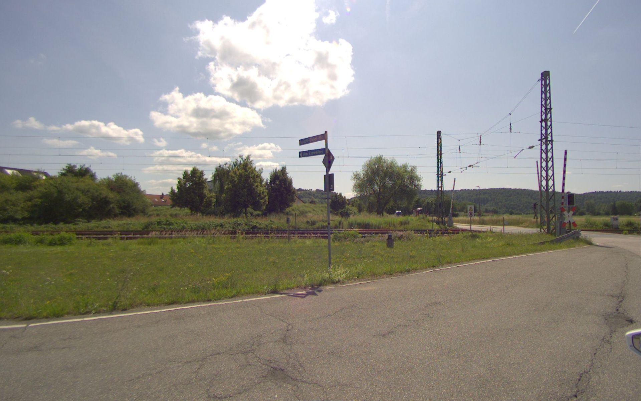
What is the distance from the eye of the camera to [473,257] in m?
10.8

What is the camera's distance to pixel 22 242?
19919mm

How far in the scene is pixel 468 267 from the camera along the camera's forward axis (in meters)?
8.82

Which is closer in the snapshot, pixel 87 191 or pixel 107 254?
pixel 107 254

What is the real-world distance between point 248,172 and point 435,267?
40.6 metres

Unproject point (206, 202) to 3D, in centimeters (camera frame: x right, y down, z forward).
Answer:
(-1739, -2, 4906)

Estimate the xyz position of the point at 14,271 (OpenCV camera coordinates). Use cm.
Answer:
(-772, 166, 824)

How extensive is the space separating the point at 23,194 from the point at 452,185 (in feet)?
178

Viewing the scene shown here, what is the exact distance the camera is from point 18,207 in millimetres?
40041

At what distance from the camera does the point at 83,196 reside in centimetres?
4158

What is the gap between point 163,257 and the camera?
11.7 m

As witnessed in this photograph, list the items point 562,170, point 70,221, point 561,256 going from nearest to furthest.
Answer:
point 561,256 → point 562,170 → point 70,221

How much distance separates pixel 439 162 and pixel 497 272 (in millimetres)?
34443

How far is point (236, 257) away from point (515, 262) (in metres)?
9.31

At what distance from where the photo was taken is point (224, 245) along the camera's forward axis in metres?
18.5

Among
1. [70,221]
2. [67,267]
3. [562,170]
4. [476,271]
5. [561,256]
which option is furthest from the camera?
[70,221]

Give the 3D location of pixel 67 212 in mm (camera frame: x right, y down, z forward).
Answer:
(-31027, 1061, 39936)

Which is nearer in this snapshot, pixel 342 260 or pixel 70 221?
pixel 342 260

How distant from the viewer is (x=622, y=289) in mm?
6233

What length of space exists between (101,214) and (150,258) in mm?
38093

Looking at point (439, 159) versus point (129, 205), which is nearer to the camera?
point (439, 159)

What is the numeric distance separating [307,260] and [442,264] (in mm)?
4315

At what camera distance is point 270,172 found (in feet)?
187
